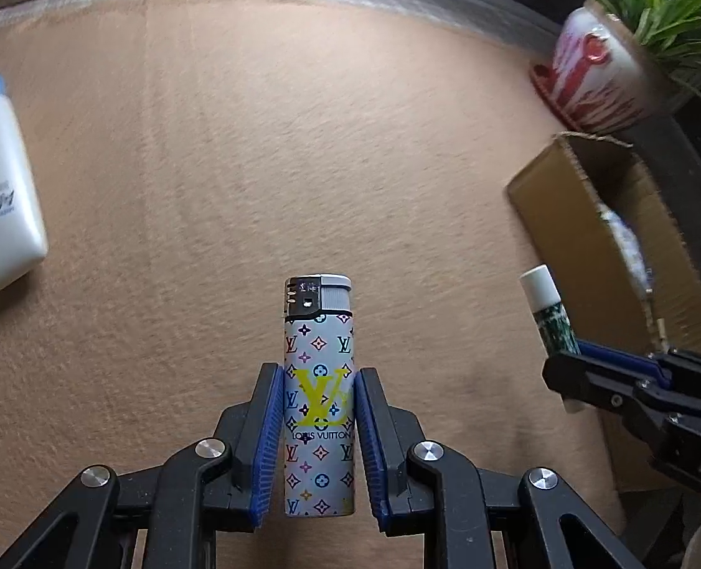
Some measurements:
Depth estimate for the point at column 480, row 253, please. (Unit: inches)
The point at column 480, row 253 sits about 9.1 in away.
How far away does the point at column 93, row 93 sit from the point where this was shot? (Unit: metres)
Maybe 0.175 m.
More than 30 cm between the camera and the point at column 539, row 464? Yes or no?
no
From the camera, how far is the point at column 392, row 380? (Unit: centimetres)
Its depth is about 17.6 cm.
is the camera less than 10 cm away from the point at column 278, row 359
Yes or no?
no
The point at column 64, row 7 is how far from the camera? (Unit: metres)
0.195 m from the camera.
